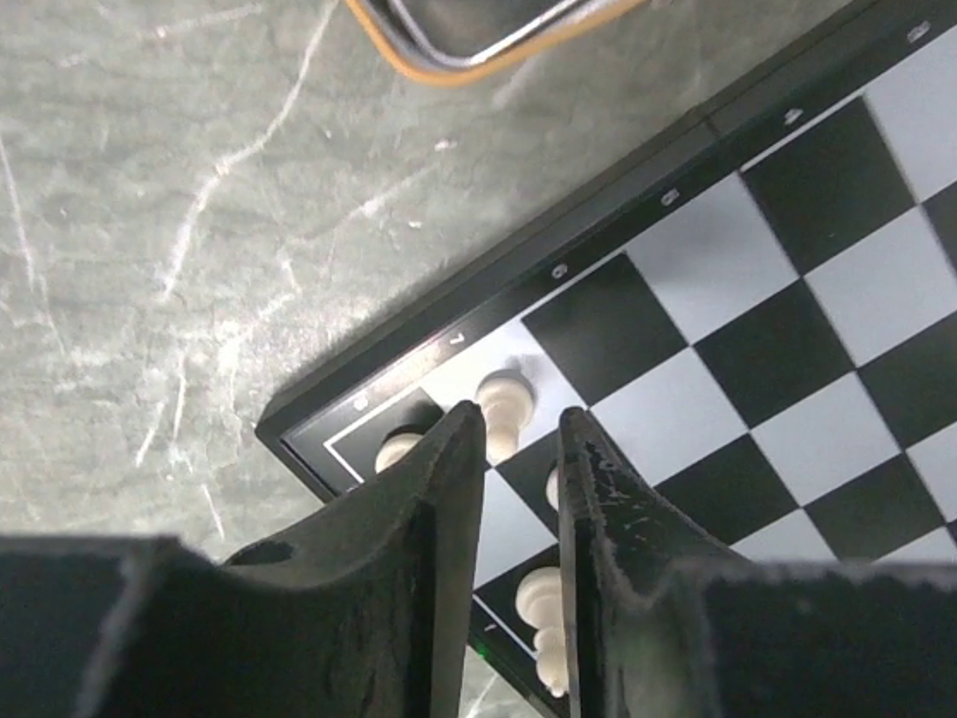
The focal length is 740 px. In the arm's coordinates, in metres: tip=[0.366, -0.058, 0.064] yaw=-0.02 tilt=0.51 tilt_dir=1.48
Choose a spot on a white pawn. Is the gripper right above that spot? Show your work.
White pawn: pixel (507, 392)
Going straight down, the gripper lands at: (521, 335)
Gap right in the picture: about -0.004 m
Gap up in the picture: about -0.016 m
Picture right, in the arm's axes = (cos(yaw), sin(yaw)) = (cos(-0.02), sin(-0.02)) = (1.000, -0.020)
Picture up, in the arm's axes = (-sin(yaw), cos(yaw)) = (0.020, 1.000)
Move = gap right * picture right + gap up * picture up = -0.004 * (1.000, -0.020) + (-0.016) * (0.020, 1.000) = (-0.004, -0.016) m
Goal = tip + move = (0.366, -0.058) + (-0.004, -0.016) = (0.362, -0.074) m
Length of the move = sqrt((-0.004)^2 + (-0.016)^2) = 0.016 m
Lined up (within 0.02 m)? 0.016 < 0.02, so yes
